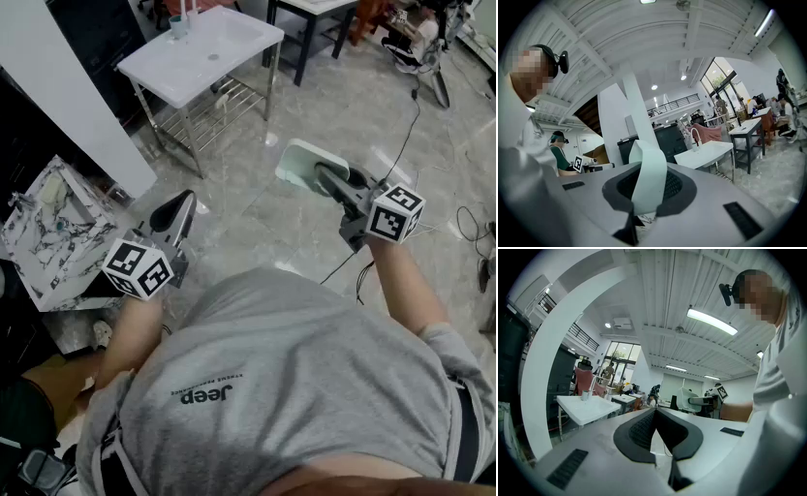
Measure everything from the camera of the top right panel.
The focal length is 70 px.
viewer distance to the sink located at x=710, y=152: 0.7 m
real distance the point at x=607, y=130 to the sink located at x=710, y=152: 1.8 m
distance camera to the point at x=608, y=85: 1.4 m
farther item, the point at x=670, y=111 vs the point at x=595, y=93: the point at x=670, y=111
d(the point at x=608, y=85, the point at x=670, y=111): 5.7 m
